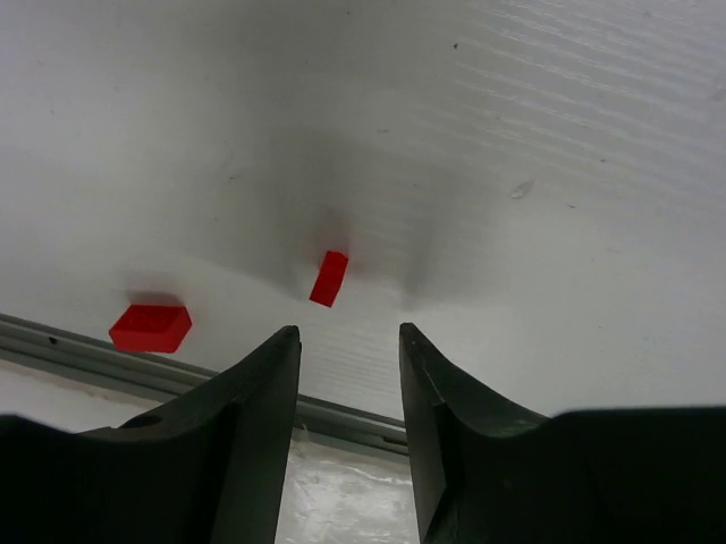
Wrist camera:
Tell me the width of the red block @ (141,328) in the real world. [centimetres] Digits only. 2
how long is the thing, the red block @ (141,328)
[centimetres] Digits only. 3
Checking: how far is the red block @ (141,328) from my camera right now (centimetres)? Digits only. 17
